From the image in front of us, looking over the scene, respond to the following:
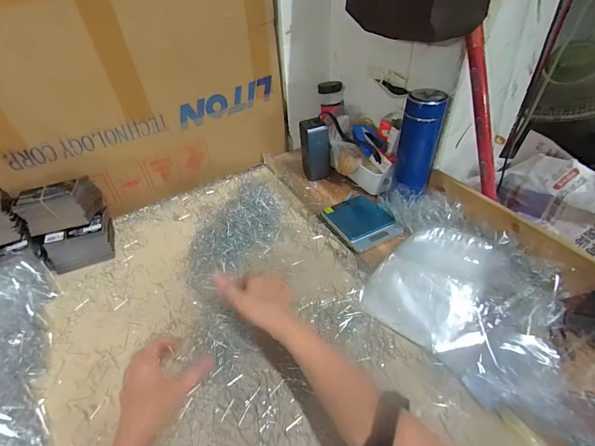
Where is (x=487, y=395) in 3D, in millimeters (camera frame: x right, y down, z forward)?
(225, 205, 412)

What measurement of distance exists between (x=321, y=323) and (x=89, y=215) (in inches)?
17.08

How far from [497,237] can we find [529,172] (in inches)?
5.24

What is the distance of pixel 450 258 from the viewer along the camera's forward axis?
20.42 inches

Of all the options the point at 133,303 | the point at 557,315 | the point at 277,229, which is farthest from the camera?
the point at 277,229

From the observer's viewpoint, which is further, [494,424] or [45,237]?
[45,237]

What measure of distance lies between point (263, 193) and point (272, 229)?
0.07 m

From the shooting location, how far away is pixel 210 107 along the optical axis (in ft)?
2.23

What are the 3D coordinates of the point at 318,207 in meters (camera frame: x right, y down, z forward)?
(0.040, -0.033, 0.696)

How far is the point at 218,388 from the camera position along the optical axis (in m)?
0.43

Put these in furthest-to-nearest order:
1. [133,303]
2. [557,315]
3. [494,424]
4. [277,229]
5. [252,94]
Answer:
[252,94], [277,229], [133,303], [557,315], [494,424]

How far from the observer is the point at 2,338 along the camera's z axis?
444 millimetres

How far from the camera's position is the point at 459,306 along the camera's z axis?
0.47 meters

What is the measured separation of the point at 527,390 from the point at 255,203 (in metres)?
0.47

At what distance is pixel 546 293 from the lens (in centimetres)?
48.3

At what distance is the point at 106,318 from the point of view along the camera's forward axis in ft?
1.70

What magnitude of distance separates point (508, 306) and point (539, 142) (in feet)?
1.03

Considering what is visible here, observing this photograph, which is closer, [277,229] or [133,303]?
[133,303]

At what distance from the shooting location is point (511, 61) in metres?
0.58

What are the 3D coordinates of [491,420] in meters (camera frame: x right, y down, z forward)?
(0.219, 0.224, 0.393)

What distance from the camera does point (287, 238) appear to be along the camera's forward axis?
630 millimetres

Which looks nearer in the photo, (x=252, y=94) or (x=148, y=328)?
(x=148, y=328)

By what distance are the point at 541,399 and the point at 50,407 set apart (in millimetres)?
596
